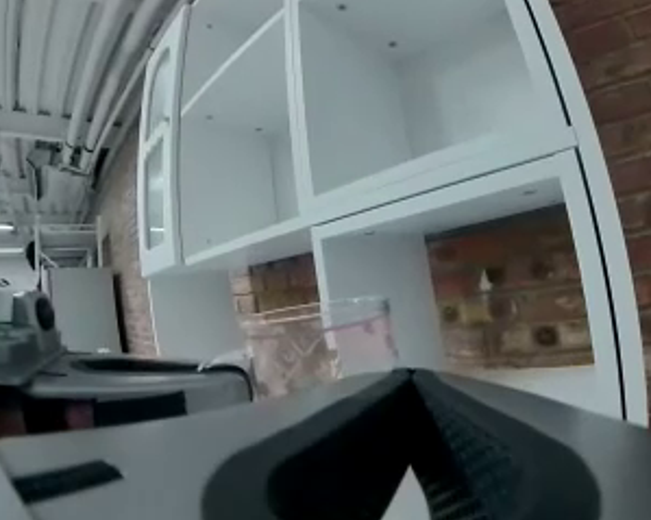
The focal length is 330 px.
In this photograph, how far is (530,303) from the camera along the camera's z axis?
1.571 feet

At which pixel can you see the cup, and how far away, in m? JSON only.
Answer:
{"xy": [292, 336], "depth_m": 0.165}

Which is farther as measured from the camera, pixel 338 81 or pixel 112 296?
pixel 112 296

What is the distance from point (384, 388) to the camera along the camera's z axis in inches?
4.20

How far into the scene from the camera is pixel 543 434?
0.191 ft

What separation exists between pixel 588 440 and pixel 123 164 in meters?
3.289

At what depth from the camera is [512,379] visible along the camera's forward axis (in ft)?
1.344

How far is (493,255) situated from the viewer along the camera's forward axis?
1.698 ft

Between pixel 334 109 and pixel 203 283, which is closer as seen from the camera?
pixel 334 109

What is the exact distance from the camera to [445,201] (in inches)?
10.13

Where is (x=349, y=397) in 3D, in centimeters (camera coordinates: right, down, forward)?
(0.6, 4.2, 10.0)

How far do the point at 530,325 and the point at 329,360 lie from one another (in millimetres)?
468

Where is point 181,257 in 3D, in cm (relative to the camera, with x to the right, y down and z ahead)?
(-29.6, 0.0, 68.6)

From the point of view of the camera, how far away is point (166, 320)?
3.030 ft

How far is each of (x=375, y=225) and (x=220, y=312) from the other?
829 millimetres

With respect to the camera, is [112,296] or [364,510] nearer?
[364,510]

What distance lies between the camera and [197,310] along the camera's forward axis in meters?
0.987

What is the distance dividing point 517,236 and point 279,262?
2.206 ft
